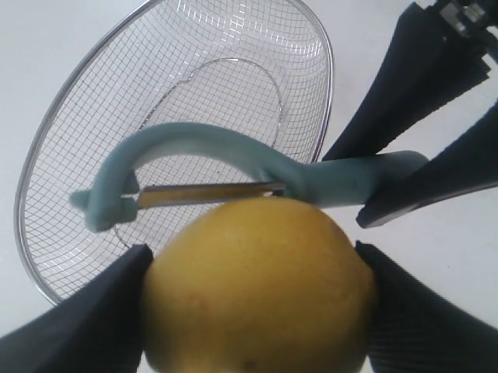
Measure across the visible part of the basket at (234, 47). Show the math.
Physical span ≈ 27.8 cm
Edge pixels: (14, 204), (323, 28)
Apparent span = √((323 - 14)² + (204 - 28)²) = 356 px
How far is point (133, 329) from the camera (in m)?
0.10
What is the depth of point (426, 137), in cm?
34.2
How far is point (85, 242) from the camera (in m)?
0.33
